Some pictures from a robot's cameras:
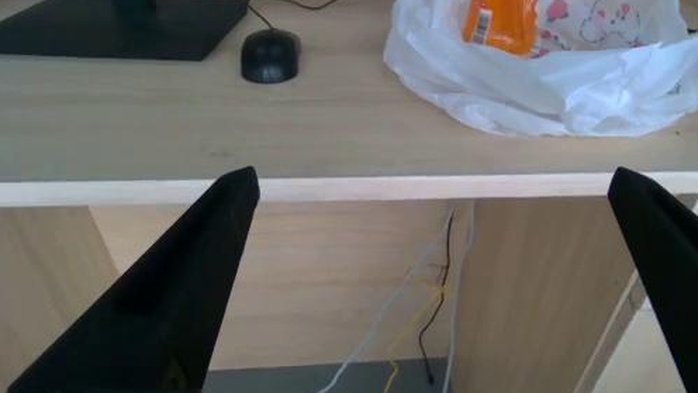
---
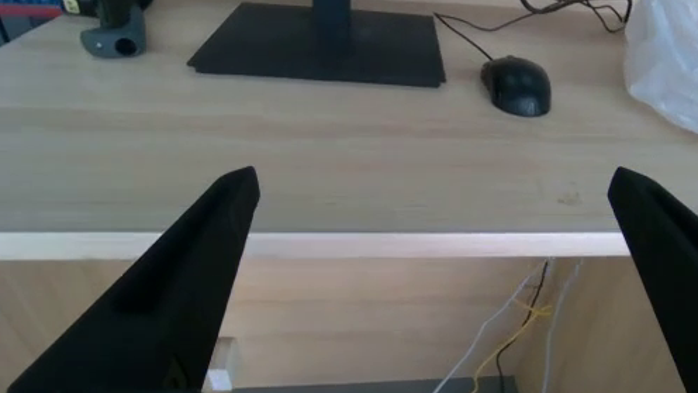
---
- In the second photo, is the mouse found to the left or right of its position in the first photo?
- Right.
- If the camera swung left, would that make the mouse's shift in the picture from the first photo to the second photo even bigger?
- Yes.
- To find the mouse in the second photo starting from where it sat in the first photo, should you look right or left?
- Right.
